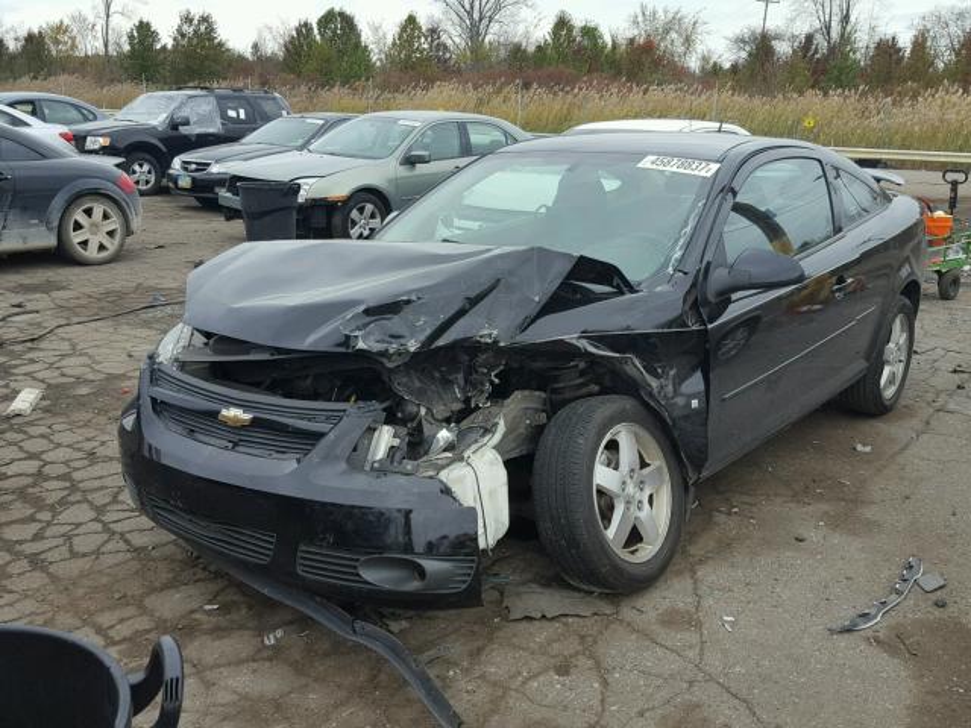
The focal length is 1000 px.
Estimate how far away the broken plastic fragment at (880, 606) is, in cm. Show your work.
Endpoints: (839, 633), (921, 560)
Real size ≈ 39.9 cm
Apparent size = √((921 - 839)² + (633 - 560)²) = 110 px
Depth = focal length · real size / apparent size = 1000 · 39.9 / 110 = 362.7 cm
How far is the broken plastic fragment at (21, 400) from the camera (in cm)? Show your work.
Endpoints: (3, 414), (43, 390)
Real size ≈ 25.6 cm
Apparent size = √((43 - 3)² + (414 - 390)²) = 47 px
Depth = focal length · real size / apparent size = 1000 · 25.6 / 47 = 544.7 cm
